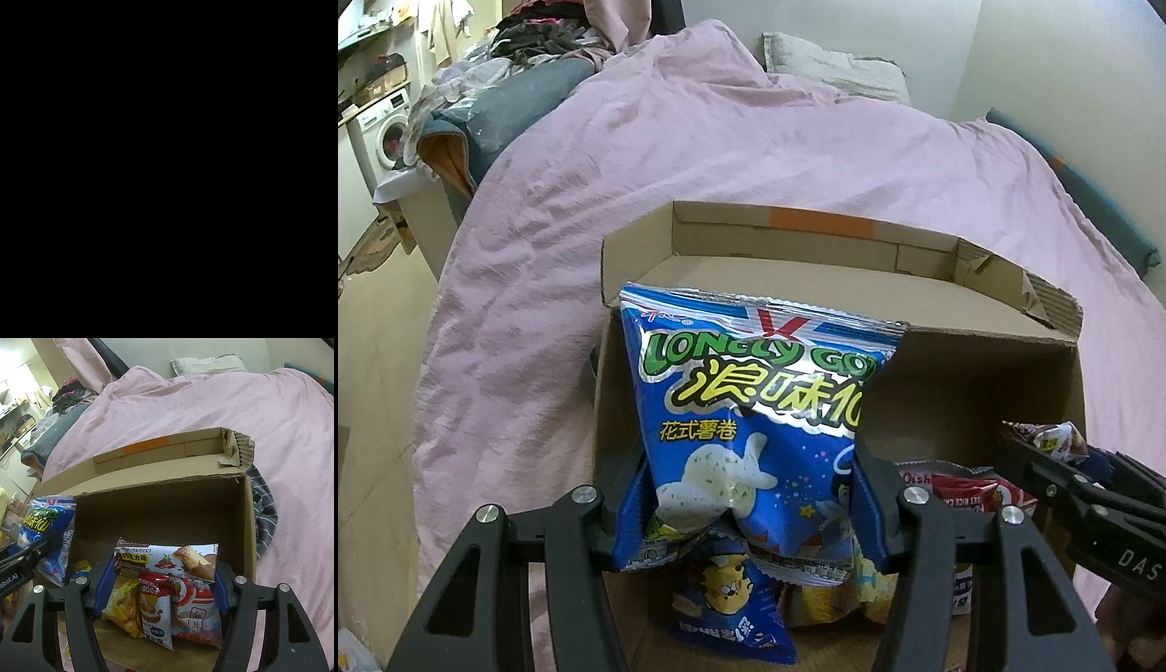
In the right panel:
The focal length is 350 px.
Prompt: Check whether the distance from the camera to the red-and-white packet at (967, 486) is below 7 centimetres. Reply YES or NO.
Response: NO.

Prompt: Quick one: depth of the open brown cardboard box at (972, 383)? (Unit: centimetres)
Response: 24.0

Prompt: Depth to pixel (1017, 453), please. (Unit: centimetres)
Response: 11.6

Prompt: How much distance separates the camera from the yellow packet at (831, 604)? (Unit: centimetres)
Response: 14.6

